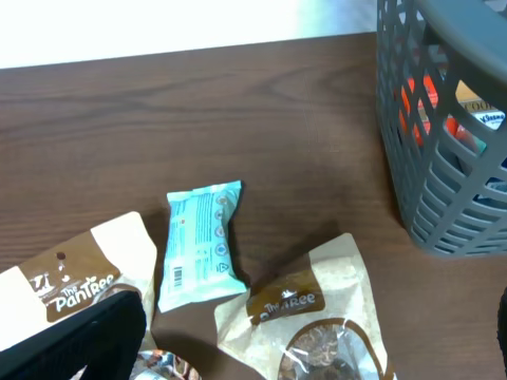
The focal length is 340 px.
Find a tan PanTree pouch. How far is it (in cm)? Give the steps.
Position in the image: (299, 330)
Edge pixels: (220, 347), (374, 305)
Apparent size = sqrt((374 - 220)**2 + (347 - 305)**2) = 160 px
Real size ~ 14.1 cm
Distance = focal length * real size / apparent size = 340 * 14.1 / 160 = 30.0 cm
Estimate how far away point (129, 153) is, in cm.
44.5
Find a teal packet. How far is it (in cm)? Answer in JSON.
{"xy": [201, 280], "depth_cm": 32.6}
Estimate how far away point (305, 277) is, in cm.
31.1
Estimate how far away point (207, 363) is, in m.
0.32
